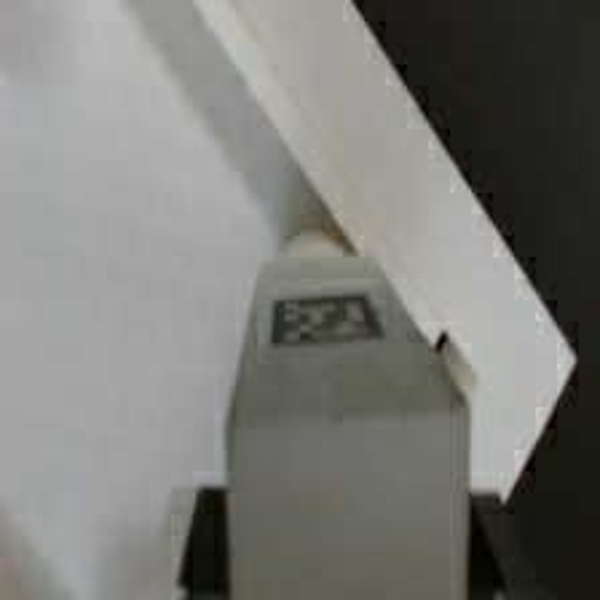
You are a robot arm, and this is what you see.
Q: If I drew a straight line from the surface at x=571, y=52 to the surface at x=113, y=370, how long would it be?
A: 163 millimetres
Q: I'm trying to tell which is farther from the camera, the surface at x=113, y=370 or the surface at x=502, y=247.
A: the surface at x=113, y=370
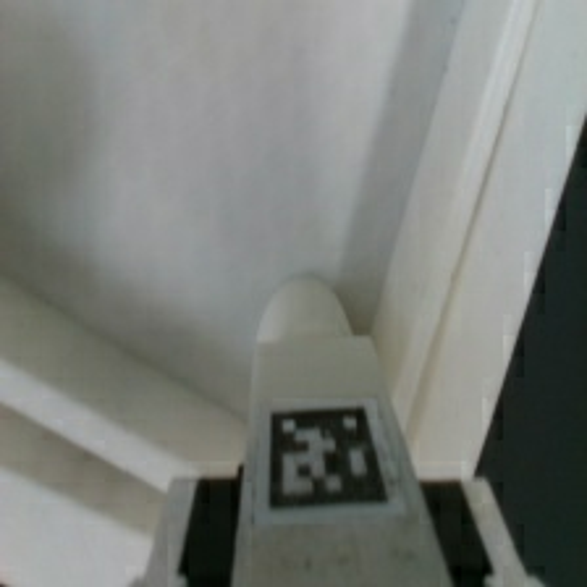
Q: If I drew a straight line from the surface at x=48, y=64 to the surface at x=271, y=103, how long would it be?
A: 63 millimetres
